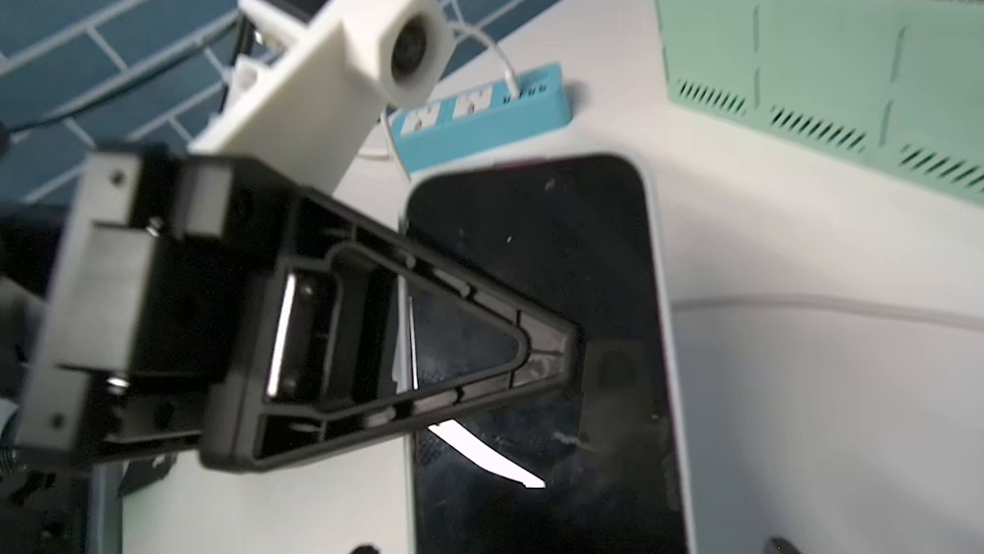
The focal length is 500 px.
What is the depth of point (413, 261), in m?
0.133
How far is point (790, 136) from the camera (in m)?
0.316
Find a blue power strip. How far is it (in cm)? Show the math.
Position in the image: (465, 123)
Edges: (395, 144), (564, 92)
Size in pixels = sqrt((564 - 395)^2 + (144 - 92)^2) = 177 px
Physical size: about 15.3 cm
Distance = focal length * physical size / size in pixels = 500 * 15.3 / 177 = 43.2 cm
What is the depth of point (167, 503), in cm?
28.3
